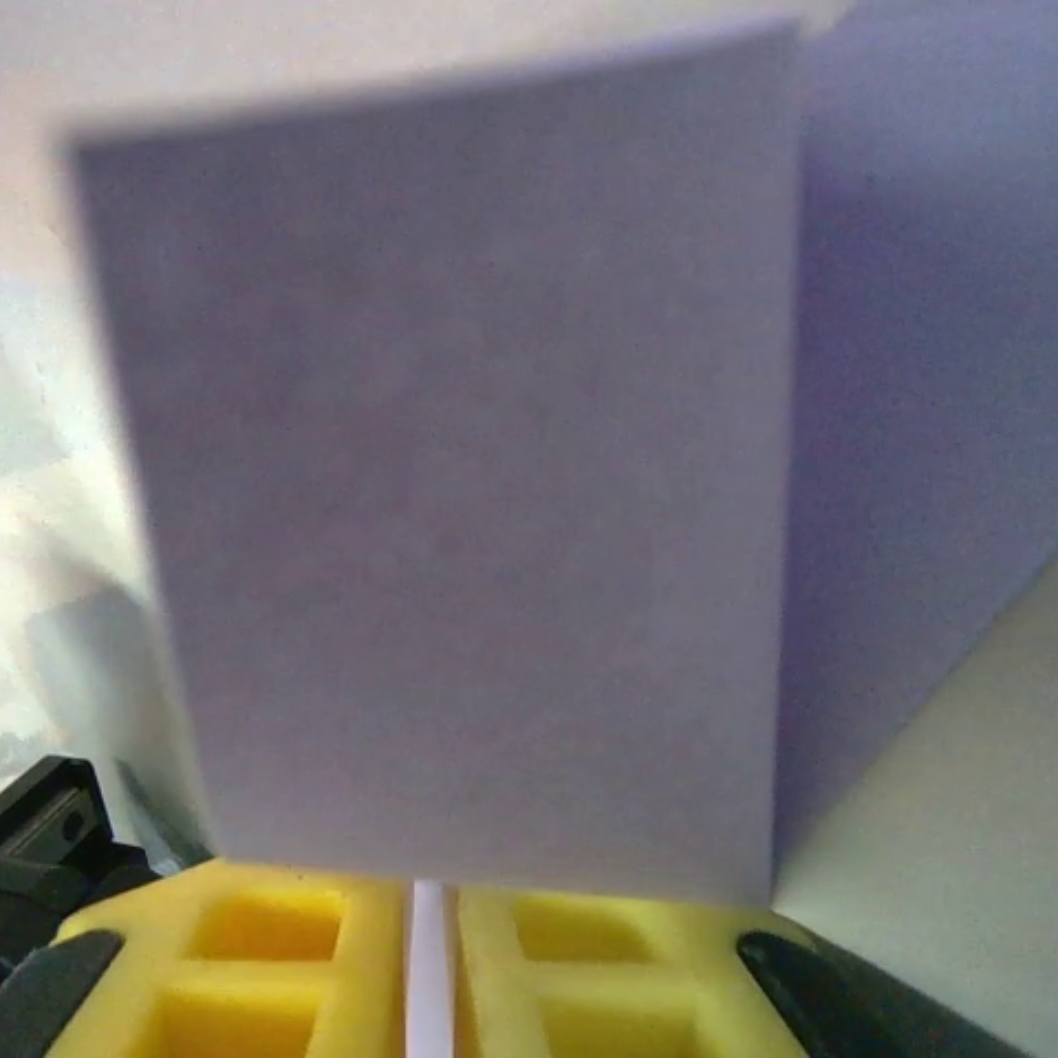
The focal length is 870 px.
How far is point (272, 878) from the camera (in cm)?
7.2
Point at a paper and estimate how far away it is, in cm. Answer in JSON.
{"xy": [450, 342], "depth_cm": 4.9}
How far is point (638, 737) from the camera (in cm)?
5.8
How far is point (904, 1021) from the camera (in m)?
0.06
